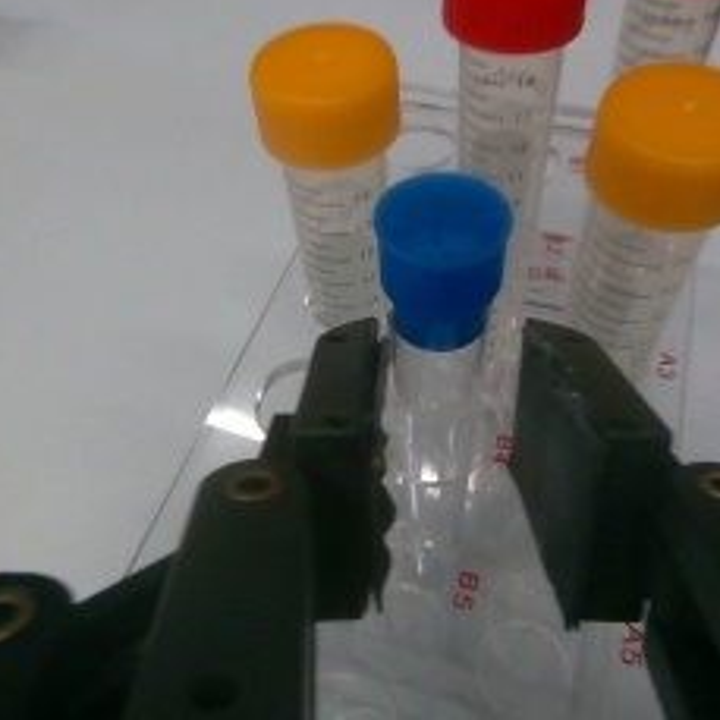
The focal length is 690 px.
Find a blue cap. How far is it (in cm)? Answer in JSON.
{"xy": [441, 212], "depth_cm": 6.8}
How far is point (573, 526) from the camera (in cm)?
7.7
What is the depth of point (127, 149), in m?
0.276
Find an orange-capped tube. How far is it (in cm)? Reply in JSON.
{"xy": [680, 133], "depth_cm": 7.9}
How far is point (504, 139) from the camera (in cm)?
11.4
